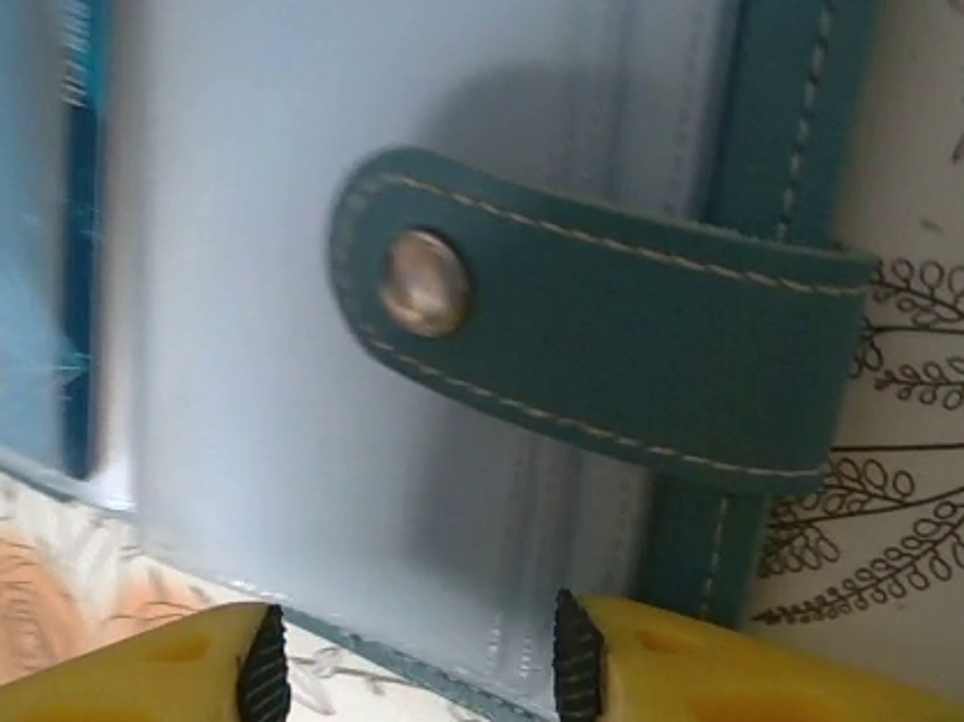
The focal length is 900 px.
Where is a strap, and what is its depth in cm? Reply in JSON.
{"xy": [667, 344], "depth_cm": 7.6}
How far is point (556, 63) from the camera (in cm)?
8.4
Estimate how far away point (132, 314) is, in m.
0.120
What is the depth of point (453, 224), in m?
0.081
